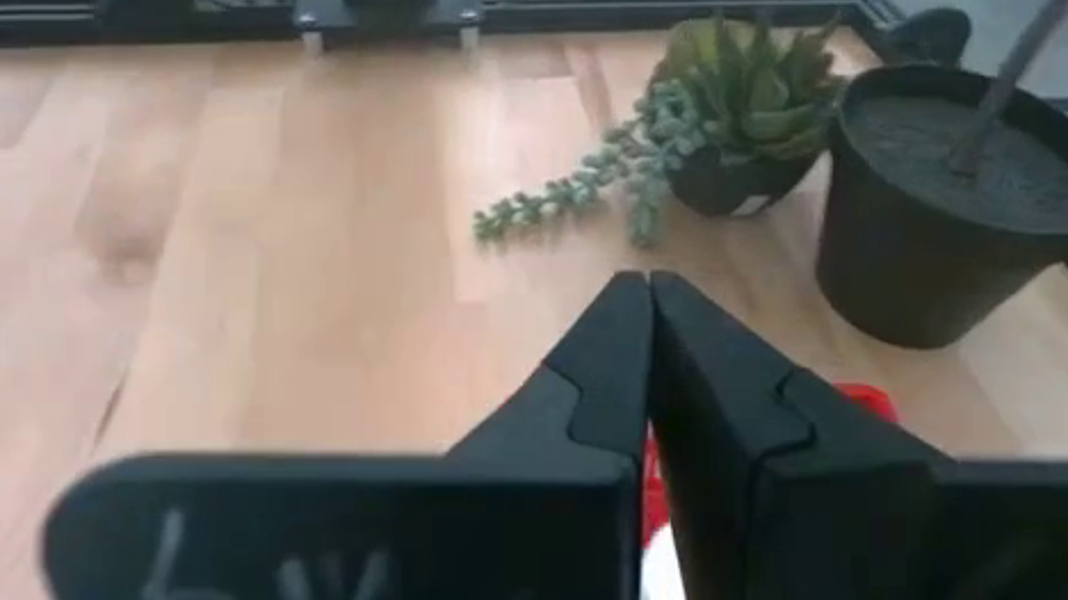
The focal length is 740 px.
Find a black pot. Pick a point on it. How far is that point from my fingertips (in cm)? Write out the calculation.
Where the fingertips would meet: at (648, 319), depth ~ 10.9 cm
Black pot: at (722, 190), depth ~ 38.7 cm
Ahead = object depth - fingertip depth = 38.7 - 10.9 = 27.8 cm
Right of the fingertips ~ 6.6 cm
Down from the fingertips ~ -2.0 cm
Straight-line distance = sqrt(ahead**2 + right**2 + down**2) = sqrt(27.8**2 + 6.6**2 + (-2.0)**2) = 28.6 cm
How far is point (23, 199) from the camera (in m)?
0.382
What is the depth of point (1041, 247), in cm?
28.9
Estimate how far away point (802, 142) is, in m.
0.353
